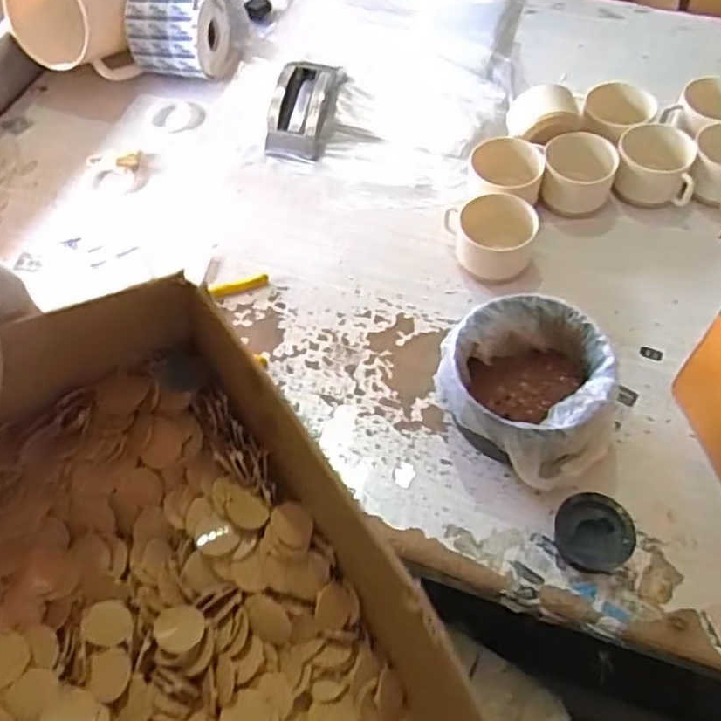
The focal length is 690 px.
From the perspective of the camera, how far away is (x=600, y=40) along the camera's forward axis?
1.06 m

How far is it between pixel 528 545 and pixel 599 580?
0.223 ft

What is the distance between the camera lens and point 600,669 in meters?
1.08

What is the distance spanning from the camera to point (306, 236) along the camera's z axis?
0.88 m

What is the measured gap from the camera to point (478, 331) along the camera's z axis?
65.2cm

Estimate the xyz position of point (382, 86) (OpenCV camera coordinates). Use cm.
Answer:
(3.3, -40.3, 100.9)

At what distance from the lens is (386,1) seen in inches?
45.10

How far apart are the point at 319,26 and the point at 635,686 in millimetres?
1144

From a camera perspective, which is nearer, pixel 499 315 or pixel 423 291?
pixel 499 315

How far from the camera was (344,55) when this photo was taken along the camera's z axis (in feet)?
3.44

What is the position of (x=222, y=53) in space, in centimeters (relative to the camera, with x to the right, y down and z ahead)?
(-21.1, -46.8, 104.9)

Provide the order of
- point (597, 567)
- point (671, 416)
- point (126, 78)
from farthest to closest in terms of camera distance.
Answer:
point (126, 78), point (671, 416), point (597, 567)

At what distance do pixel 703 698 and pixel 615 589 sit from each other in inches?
22.68

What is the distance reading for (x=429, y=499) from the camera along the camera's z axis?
67.5cm

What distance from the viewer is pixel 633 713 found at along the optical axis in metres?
1.05

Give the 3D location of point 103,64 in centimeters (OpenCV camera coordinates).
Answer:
(-37.8, -43.6, 101.5)

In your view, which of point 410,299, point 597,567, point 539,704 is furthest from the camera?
point 539,704

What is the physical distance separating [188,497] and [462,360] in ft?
0.93

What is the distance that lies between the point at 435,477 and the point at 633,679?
632 millimetres

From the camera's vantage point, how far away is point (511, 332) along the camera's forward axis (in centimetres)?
67.5

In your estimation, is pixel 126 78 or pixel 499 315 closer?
pixel 499 315

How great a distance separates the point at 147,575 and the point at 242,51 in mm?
874

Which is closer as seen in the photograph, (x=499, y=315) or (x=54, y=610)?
(x=54, y=610)
